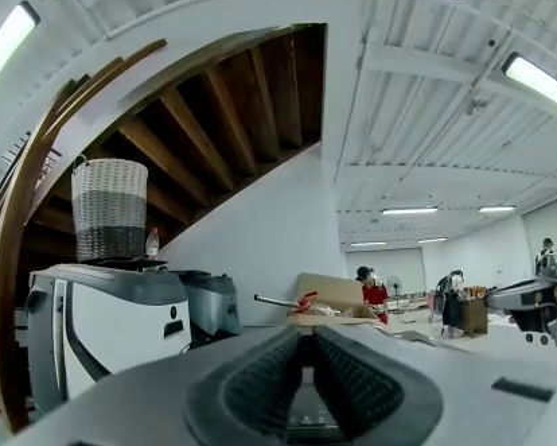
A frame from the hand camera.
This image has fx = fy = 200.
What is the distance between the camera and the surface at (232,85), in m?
1.192 metres
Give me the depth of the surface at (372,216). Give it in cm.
411.6 centimetres
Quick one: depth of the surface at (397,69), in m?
1.080 metres
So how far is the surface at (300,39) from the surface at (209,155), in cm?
105.2 centimetres
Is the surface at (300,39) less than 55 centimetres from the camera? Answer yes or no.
no
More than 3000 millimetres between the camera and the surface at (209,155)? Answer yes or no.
no
